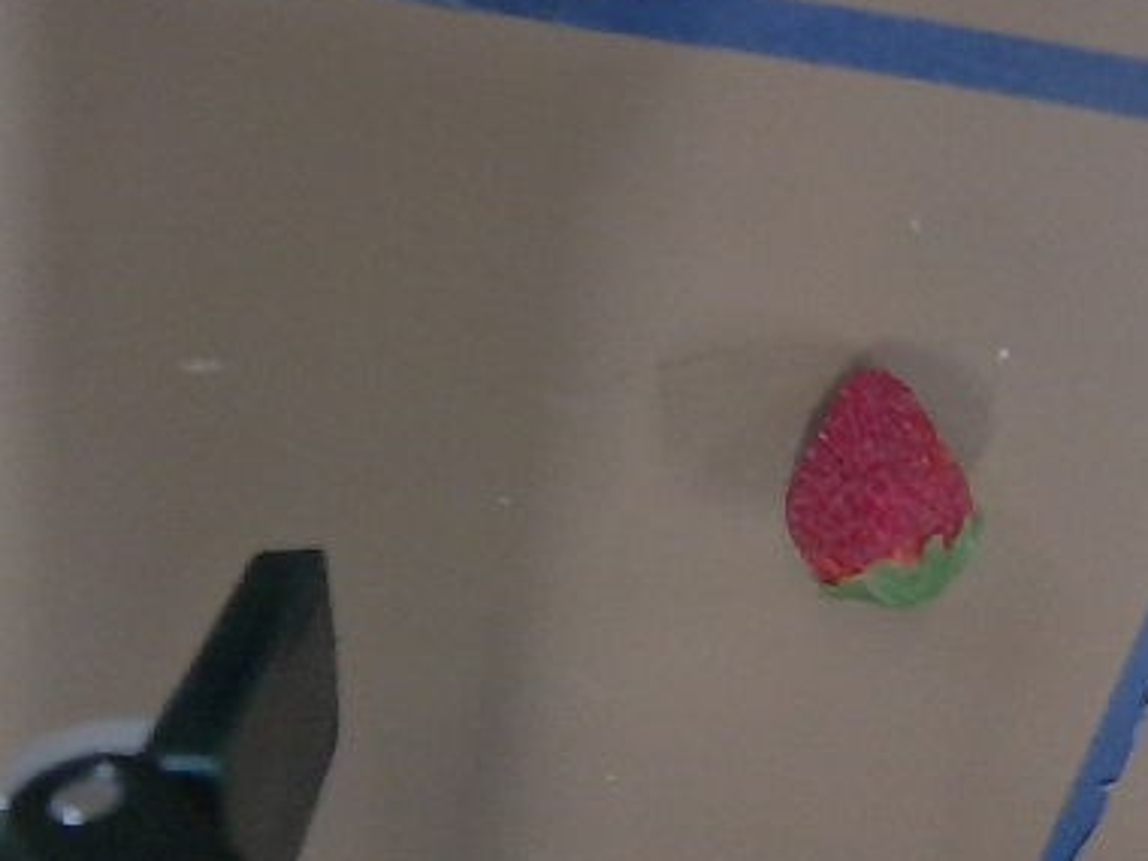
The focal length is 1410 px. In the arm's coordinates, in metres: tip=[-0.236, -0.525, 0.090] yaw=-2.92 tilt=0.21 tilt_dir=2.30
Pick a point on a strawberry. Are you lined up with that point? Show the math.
Strawberry: pixel (883, 524)
Where the gripper would land: (673, 275)
Gap right in the picture ≈ 0.031 m
Gap up in the picture ≈ -0.035 m
Picture right, in the arm's axes = (cos(yaw), sin(yaw)) = (cos(-2.92), sin(-2.92)) = (-0.976, -0.220)
Picture up, in the arm's axes = (-sin(yaw), cos(yaw)) = (0.220, -0.976)
Move = gap right × picture right + gap up × picture up = 0.031 × (-0.976, -0.220) + (-0.035) × (0.220, -0.976) = (-0.038, 0.027) m
New position = tip + move = (-0.236, -0.525) + (-0.038, 0.027) = (-0.274, -0.498) m
Distance to move = √((-0.038)² + 0.027²) = 0.047 m
Lined up (within 0.02 m)? 0.047 ≥ 0.02, so no
